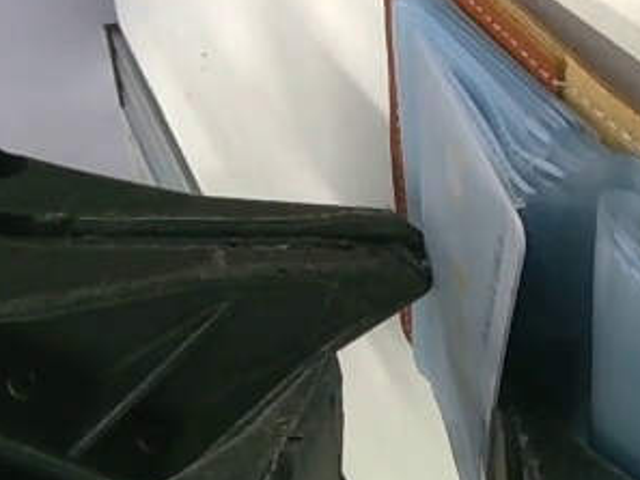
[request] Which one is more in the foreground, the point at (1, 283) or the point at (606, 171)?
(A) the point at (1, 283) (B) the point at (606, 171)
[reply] (B) the point at (606, 171)
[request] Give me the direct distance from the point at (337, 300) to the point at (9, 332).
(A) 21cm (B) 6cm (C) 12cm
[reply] (B) 6cm
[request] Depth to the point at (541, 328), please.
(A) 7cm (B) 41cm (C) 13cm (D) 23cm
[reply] (C) 13cm
